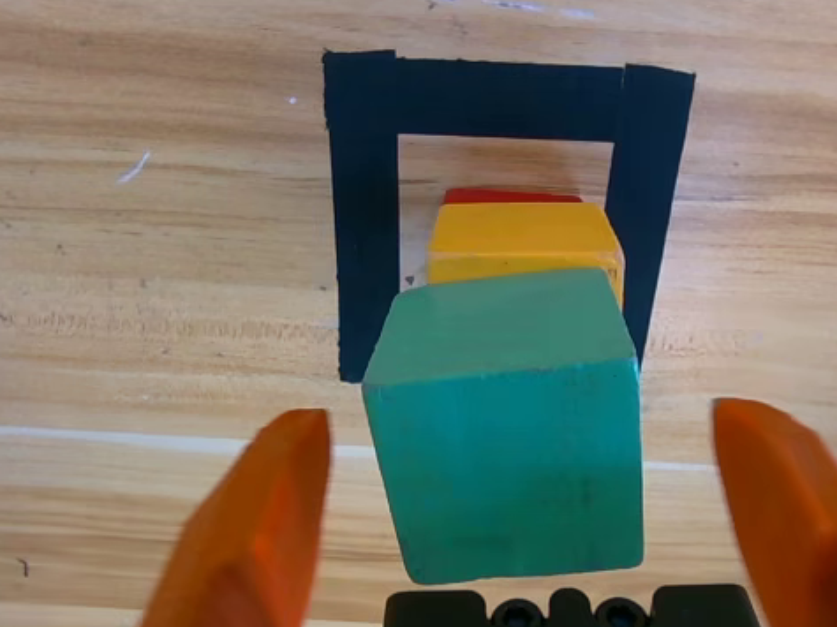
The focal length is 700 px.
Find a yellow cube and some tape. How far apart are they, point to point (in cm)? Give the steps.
Yellow cube: pixel (522, 245), depth ≈ 13.9 cm
Tape: pixel (369, 226), depth ≈ 21.3 cm
Gap across the image ≈ 4.8 cm
Depth gap = 21.3 - 13.9 = 7.4 cm
Straight-line distance = √(gap across the image² + depth gap²) = √(4.8² + 7.4²) = 8.8 cm
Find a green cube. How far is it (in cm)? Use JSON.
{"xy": [506, 425], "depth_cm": 10.1}
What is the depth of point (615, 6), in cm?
18.2
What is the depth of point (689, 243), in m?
0.21
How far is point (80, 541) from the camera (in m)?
0.28
